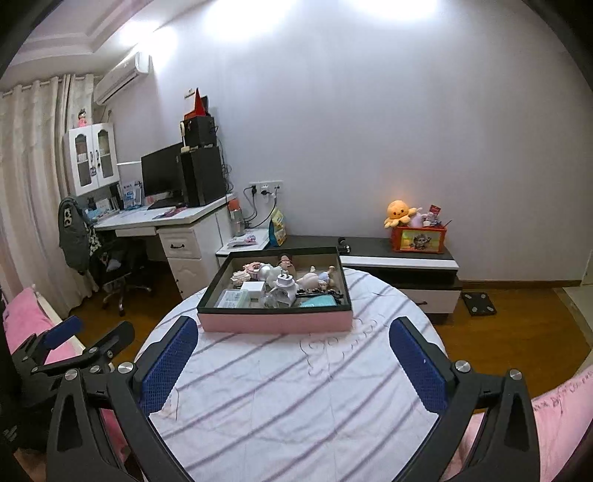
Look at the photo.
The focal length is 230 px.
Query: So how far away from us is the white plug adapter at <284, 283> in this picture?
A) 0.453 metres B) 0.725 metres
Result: A)
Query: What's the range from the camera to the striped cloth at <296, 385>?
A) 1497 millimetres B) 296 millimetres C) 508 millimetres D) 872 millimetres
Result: B)
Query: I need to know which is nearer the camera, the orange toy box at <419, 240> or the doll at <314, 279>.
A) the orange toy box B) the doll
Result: B)
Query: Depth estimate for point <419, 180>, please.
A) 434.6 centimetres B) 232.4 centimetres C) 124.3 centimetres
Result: C)
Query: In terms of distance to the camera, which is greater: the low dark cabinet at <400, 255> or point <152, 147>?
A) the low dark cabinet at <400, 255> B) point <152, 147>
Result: B)
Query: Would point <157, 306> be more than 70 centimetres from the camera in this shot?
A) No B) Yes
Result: B)
